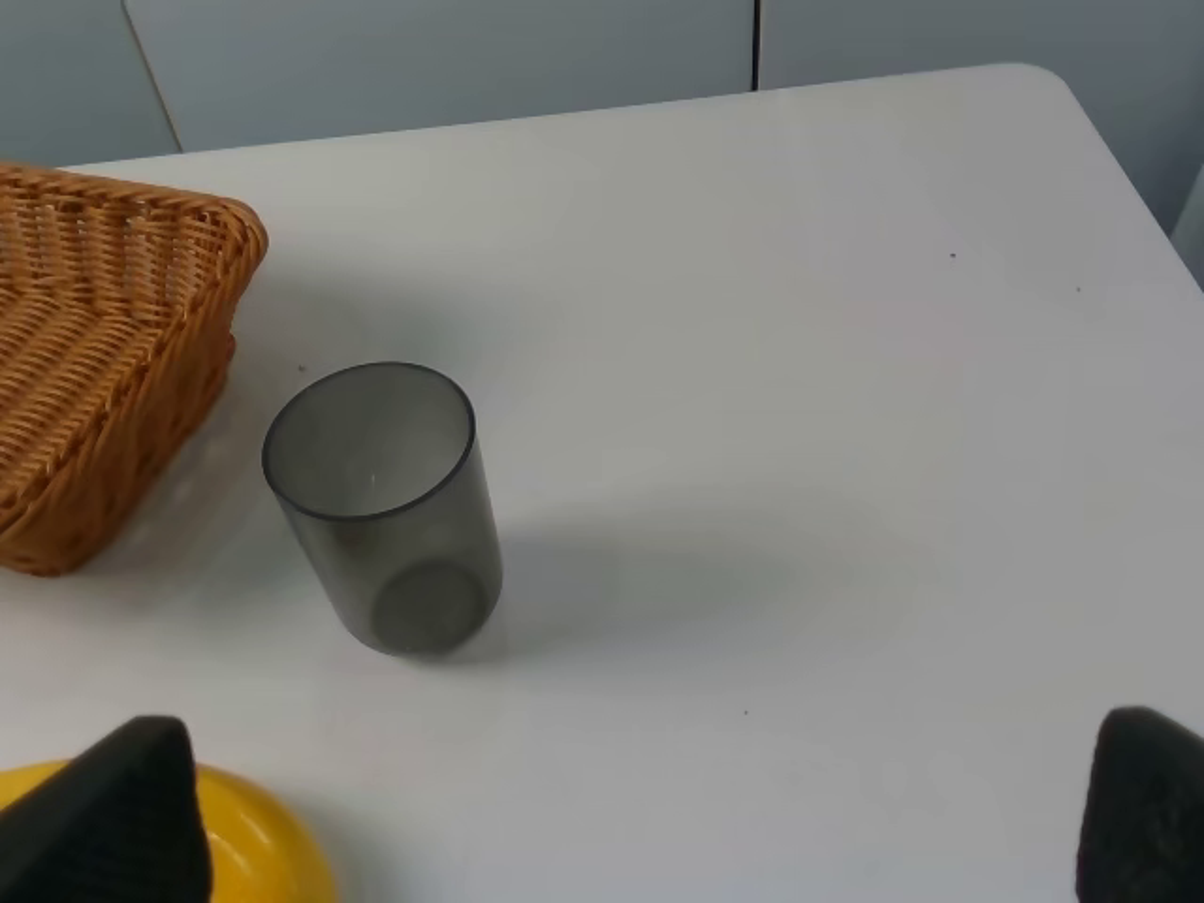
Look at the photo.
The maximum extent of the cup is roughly 4 inches.
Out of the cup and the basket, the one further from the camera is the basket.
